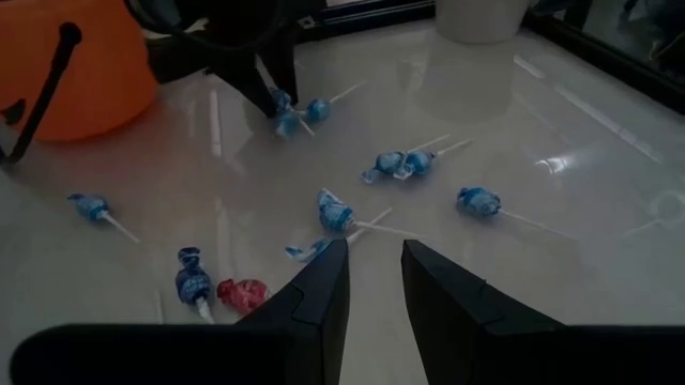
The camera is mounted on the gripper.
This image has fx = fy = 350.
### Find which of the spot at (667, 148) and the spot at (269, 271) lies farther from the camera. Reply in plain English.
The spot at (667, 148) is more distant.

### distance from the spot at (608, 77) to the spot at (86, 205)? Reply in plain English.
Roughly 20.5 inches.

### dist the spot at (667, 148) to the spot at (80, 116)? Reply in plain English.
I'd say 20.9 inches.

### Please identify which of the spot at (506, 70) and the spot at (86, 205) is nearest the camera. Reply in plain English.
Should be the spot at (86, 205).

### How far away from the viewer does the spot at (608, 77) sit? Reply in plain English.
It's about 14.8 inches away.

